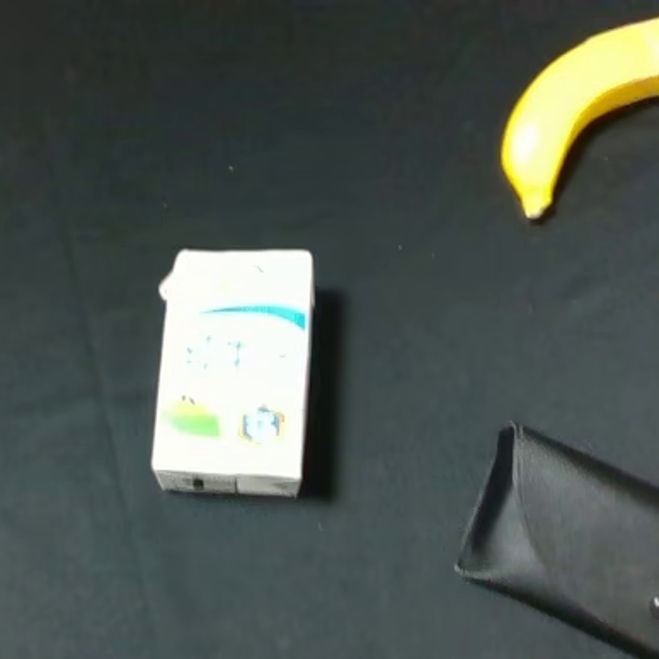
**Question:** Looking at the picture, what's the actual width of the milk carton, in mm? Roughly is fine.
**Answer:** 67 mm.

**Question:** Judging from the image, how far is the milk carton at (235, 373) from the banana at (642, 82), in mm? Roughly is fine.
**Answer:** 259 mm.

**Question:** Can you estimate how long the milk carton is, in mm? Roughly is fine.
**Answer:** 112 mm.

